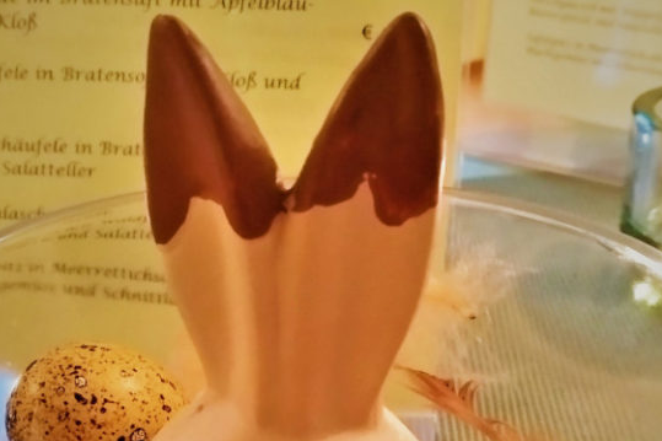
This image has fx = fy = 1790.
Let me know the depth of the speckled quail egg at (89, 410). [millimeters] A rough figure will do. Just the number.
310
